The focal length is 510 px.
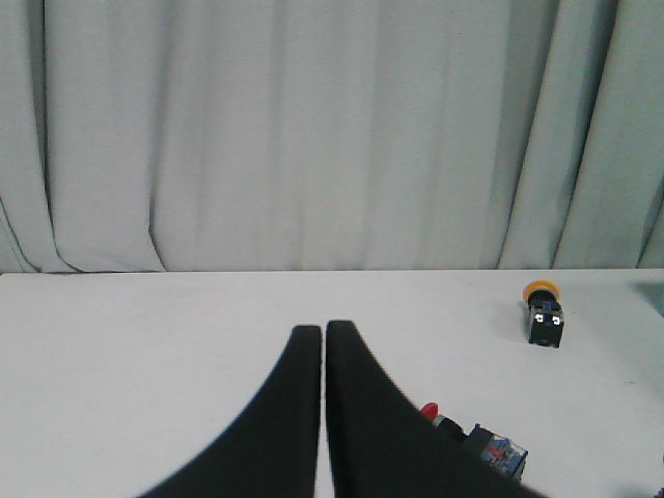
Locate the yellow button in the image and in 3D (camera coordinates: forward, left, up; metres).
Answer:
[545,314], at (0.530, -0.220, -0.092)

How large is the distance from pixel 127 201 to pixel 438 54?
1.333ft

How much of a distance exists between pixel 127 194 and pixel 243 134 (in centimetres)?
15.8

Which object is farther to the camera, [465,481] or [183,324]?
[183,324]

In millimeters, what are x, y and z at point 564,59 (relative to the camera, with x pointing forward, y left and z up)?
(588, -266, 191)

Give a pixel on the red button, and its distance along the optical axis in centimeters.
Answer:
[488,449], 35.9 centimeters

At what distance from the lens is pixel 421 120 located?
614 millimetres

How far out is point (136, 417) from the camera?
42.5 centimetres

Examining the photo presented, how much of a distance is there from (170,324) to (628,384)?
1.512 ft

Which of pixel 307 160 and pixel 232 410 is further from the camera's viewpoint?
pixel 307 160

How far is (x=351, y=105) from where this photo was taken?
60.0 cm

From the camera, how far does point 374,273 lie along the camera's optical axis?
0.688 metres

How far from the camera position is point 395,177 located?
641 mm

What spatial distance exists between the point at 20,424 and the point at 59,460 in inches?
2.43

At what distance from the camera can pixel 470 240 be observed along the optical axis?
0.688 meters

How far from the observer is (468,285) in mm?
663

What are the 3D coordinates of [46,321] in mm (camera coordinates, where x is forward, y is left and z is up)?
(561, 313, -104)

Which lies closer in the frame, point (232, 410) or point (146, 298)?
point (232, 410)

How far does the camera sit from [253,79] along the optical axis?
0.580 metres
